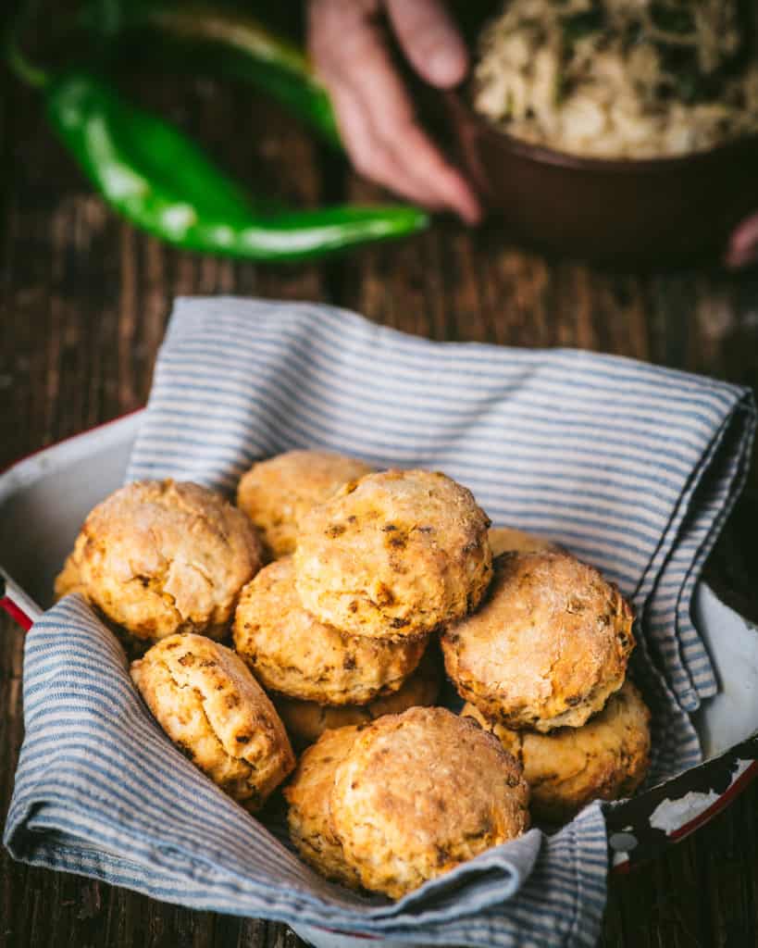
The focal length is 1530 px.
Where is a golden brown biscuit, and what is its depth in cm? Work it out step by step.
Position in the image: (164, 558)
Edge pixels: (68, 560), (261, 556)
Span in the image = sqrt((261 - 68)^2 + (560 - 556)^2) = 193 px
Physical span: about 6.3 cm
Distance = focal length * physical span / span in the image = 1530 * 6.3 / 193 = 49.9 cm
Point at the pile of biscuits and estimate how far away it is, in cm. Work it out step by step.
Position in the image: (368, 660)
Edge pixels: (80, 542), (643, 768)
Span in the image = sqrt((643 - 80)^2 + (768 - 542)^2) = 607 px
Physical span: about 19.0 cm
Distance = focal length * physical span / span in the image = 1530 * 19.0 / 607 = 47.9 cm
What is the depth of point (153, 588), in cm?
49.3
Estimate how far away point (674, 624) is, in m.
0.52
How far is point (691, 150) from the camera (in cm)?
67.8
